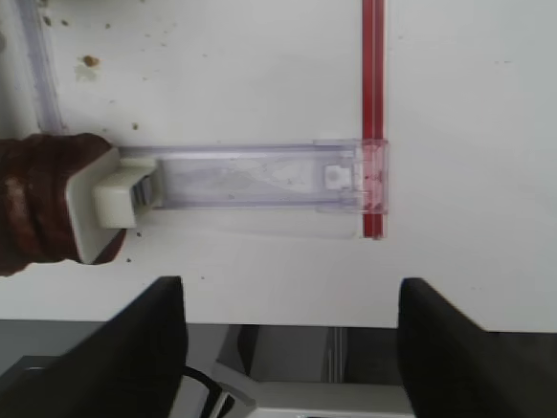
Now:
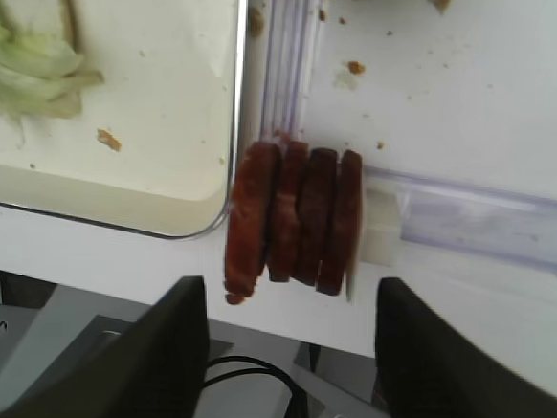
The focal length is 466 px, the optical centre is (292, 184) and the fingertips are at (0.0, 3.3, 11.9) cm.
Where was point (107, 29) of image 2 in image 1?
out of view
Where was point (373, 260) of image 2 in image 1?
[111, 224]
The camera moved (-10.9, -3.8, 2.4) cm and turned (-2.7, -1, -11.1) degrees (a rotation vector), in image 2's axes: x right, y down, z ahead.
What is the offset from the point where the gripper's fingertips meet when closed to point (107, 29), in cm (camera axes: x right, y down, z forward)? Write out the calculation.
Same point in image 1: out of view, so can't triangulate
Depth ≈ 21.6 cm
Right of the camera = (x − centre x) × depth / focal length = (107 − 292) × 21.6 / 466 = -8.6 cm
Down from the camera = (y − centre y) × depth / focal length = (29 − 184) × 21.6 / 466 = -7.2 cm
Offset = (right, down, depth) − fingertips = (-8.6, -7.2, 21.6) − (0.0, 3.3, 11.9) = (-8.6, -10.5, 9.7) cm
Between the fingers? no
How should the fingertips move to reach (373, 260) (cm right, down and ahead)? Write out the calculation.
Same point in image 1: (111, 224)
Lens distortion: small
Without the rotation = (111, 224) rotated by (2.7, 1, 11.1) degrees = (118, 167)
Parallax in x = 118 − 373 = -255 px
Pixels from centre = 118 − 292 = -174 px
Depth = (focal length × move right − pixels from centre × move ahead) / parallax = (466 × (-10.9) − (-174) × 2.4) / (-255) = (-5079.4 − (-417.6)) / (-255) = -4661.8 / (-255) = 18.3 cm
Right of the camera = (x − centre x) × depth / focal length = (373 − 292) × 18.3 / 466 = 3.2 cm
Down from the camera = (y − centre y) × depth / focal length = (260 − 184) × 18.3 / 466 = 3.0 cm
Offset = (right, down, depth) − fingertips = (3.2, 3.0, 18.3) − (0.0, 3.3, 11.9) = (3.2, -0.3, 6.4) cm
Between the fingers? no
